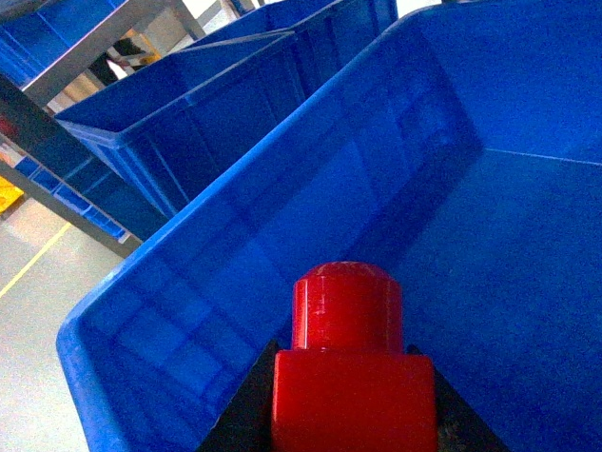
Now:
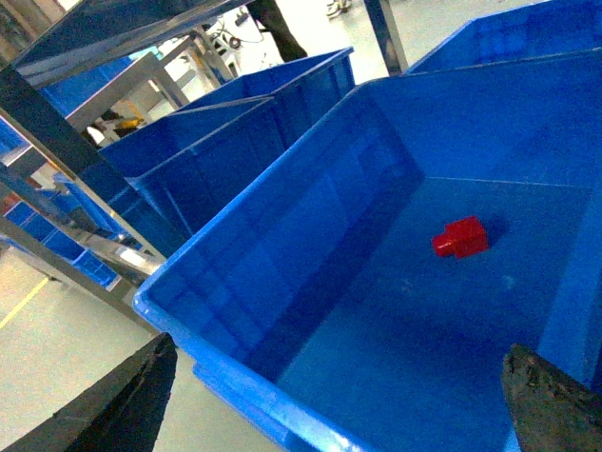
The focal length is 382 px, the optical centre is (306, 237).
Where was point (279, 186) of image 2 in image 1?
[282, 161]
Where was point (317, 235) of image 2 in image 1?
[333, 223]
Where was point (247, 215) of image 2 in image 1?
[234, 203]
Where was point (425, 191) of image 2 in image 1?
[485, 170]
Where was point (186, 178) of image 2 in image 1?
[180, 134]
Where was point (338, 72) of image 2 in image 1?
[377, 0]
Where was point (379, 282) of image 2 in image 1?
[413, 297]
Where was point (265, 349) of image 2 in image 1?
hidden
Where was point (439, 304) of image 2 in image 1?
[497, 343]
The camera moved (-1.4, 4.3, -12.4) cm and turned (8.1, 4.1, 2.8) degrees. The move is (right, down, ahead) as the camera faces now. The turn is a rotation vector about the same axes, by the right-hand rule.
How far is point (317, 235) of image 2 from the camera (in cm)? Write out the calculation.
Match in image 1: (333, 223)
Lens distortion: small
With the camera's turn undone = (333, 223) rotated by (-8.1, -4.1, -2.8) degrees = (306, 276)
Parallax in y = 276 - 235 = 41 px
Pixels from centre = 276 - 237 = 39 px
Depth = (focal length * move down - pixels from centre * move ahead) / parallax = (382 * 4.3 - 39 * (-12.4)) / 41 = (1642.6 - (-483.6)) / 41 = 2126.2 / 41 = 51.9 cm
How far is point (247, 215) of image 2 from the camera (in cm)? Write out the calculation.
Match in image 1: (234, 203)
Lens distortion: small
With the camera's turn undone = (234, 203) rotated by (-8.1, -4.1, -2.8) degrees = (205, 261)
Parallax in y = 261 - 215 = 46 px
Pixels from centre = 261 - 237 = 24 px
Depth = (focal length * move down - pixels from centre * move ahead) / parallax = (382 * 4.3 - 24 * (-12.4)) / 46 = (1642.6 - (-297.6)) / 46 = 1940.2 / 46 = 42.2 cm
